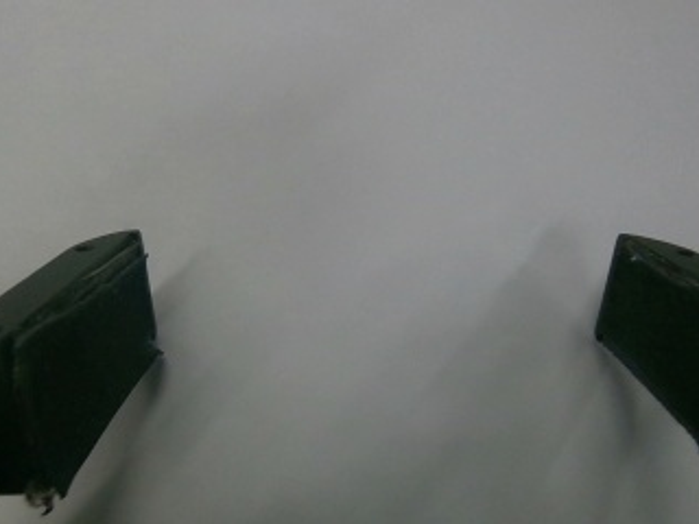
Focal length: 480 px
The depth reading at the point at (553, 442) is 9.8 centimeters.
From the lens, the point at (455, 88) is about 13.3 centimeters away.
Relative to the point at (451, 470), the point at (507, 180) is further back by 2.8 centimeters.
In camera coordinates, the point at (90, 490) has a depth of 8.8 centimeters.
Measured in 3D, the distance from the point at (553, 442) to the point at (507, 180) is 6.3 centimeters.
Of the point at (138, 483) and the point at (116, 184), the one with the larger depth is the point at (116, 184).
